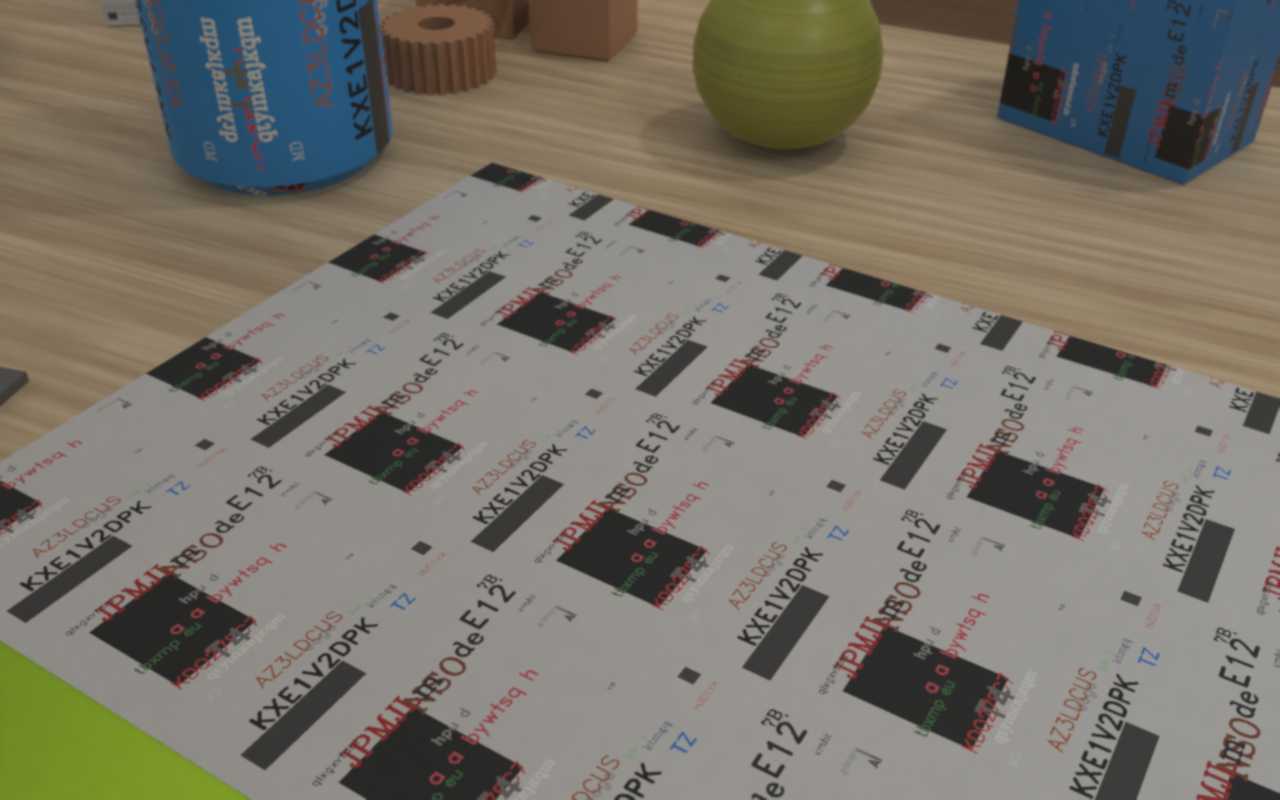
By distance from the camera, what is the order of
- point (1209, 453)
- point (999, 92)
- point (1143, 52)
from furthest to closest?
1. point (999, 92)
2. point (1143, 52)
3. point (1209, 453)

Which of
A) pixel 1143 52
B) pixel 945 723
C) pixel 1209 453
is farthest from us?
pixel 1143 52

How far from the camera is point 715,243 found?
357 millimetres

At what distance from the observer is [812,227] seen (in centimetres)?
36.6

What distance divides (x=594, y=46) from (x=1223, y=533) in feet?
0.958

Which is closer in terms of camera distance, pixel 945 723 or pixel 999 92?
pixel 945 723

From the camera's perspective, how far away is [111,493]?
26.9 cm

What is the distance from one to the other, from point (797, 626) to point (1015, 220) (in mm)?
181

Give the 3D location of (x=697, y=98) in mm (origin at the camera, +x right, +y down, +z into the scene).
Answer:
(20, -105, 441)

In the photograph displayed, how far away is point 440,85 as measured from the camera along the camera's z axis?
0.439 metres

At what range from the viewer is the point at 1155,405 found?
0.971 ft

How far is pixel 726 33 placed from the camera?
377mm

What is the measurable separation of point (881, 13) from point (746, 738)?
273.3cm

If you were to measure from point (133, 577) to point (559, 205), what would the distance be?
0.572 ft

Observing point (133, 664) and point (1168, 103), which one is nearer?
point (133, 664)

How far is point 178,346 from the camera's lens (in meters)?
0.315

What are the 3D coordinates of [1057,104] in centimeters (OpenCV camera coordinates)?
(13.5, -9.6, 40.8)

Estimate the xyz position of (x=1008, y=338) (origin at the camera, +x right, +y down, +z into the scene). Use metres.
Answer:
(0.093, -0.016, 0.319)

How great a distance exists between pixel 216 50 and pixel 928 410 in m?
0.216

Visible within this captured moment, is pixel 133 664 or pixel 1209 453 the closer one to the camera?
pixel 133 664

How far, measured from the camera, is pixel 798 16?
369 mm

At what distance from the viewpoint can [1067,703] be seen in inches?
8.83

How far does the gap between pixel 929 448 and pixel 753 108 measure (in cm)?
14.3
